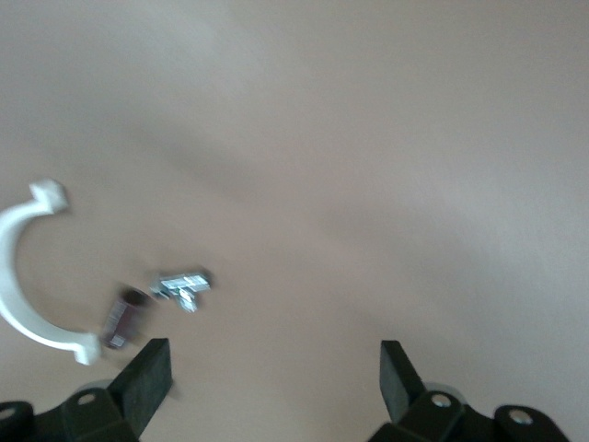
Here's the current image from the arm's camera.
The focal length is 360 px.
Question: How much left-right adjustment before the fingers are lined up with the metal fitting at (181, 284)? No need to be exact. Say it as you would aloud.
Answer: Left: eleven centimetres.

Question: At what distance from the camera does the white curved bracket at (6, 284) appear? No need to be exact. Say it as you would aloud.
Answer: Thirty-eight centimetres.

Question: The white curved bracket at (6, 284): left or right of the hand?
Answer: Left.

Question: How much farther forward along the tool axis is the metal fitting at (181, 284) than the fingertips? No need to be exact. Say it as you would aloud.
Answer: Twenty centimetres.

